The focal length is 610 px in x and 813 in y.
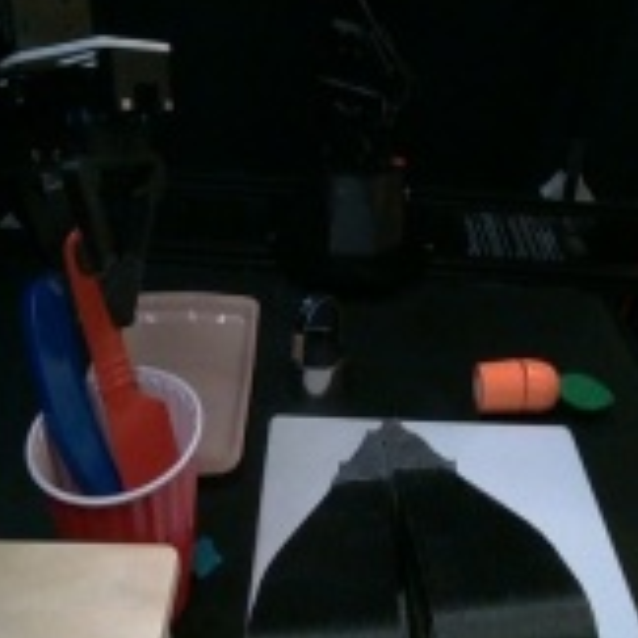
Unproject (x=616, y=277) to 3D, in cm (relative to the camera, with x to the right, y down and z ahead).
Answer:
(35.9, -3.8, 70.7)

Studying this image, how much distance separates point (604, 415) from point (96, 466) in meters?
0.440

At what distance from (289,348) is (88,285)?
28.2 centimetres

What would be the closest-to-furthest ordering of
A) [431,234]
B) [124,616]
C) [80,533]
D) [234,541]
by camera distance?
[124,616] → [80,533] → [234,541] → [431,234]

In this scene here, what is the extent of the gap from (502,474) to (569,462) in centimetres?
6.3

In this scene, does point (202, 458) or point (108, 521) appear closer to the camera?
point (108, 521)

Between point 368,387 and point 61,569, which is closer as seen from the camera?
point 61,569

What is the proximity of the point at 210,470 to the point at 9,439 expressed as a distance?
18.0cm

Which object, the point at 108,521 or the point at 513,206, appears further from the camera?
the point at 513,206

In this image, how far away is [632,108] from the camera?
0.844m

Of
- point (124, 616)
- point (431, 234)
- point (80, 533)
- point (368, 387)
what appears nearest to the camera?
point (124, 616)

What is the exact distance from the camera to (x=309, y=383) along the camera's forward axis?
564 mm

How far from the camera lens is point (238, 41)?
91.9cm

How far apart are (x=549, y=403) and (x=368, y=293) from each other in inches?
9.04

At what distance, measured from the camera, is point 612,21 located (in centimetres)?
82.1

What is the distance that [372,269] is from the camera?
2.266ft

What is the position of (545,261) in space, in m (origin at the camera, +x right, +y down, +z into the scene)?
(0.277, -0.052, 0.726)

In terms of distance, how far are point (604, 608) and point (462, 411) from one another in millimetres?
189

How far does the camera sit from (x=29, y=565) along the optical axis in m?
0.290

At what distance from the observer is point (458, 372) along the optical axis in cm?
59.3

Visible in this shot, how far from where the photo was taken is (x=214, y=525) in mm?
457

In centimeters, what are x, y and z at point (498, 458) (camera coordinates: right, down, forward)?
(15.4, 9.0, 50.5)

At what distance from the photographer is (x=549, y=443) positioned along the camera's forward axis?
518mm
